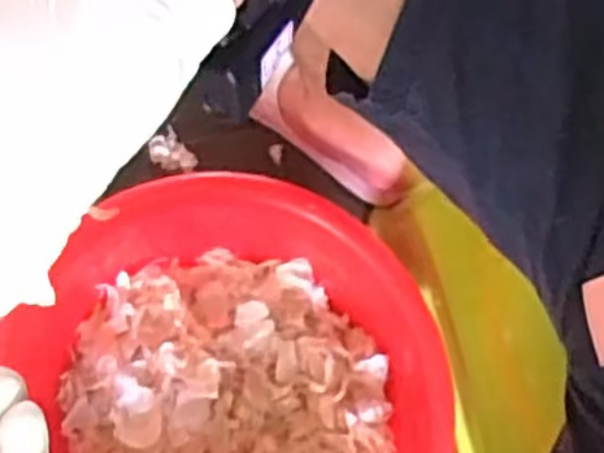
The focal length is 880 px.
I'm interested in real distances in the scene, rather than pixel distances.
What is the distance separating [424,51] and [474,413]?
373mm

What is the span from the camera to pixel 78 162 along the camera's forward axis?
239 mm

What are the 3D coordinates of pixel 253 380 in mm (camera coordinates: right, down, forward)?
(-42, 133, 754)

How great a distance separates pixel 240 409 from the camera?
2.473ft

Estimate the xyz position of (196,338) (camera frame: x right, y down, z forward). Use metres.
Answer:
(-0.089, 0.094, 0.733)

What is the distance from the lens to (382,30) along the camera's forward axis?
0.435 m

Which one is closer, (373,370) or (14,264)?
(14,264)

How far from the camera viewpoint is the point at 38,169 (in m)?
0.236

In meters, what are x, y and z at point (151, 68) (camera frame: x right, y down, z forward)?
(-0.044, -0.046, 0.254)

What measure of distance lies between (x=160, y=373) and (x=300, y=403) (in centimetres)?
12.2

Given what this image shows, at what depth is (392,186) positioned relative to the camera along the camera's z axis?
2.580 ft

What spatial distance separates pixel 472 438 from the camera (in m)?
0.702

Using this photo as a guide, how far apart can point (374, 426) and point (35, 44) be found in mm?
523

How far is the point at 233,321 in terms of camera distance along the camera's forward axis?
0.752 meters

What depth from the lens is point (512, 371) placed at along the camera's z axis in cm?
72.5

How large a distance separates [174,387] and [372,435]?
0.544ft

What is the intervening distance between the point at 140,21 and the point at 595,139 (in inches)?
9.61

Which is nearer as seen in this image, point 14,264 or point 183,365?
point 14,264

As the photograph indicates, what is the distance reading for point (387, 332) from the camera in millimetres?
756

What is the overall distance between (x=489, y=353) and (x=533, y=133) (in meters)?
0.338
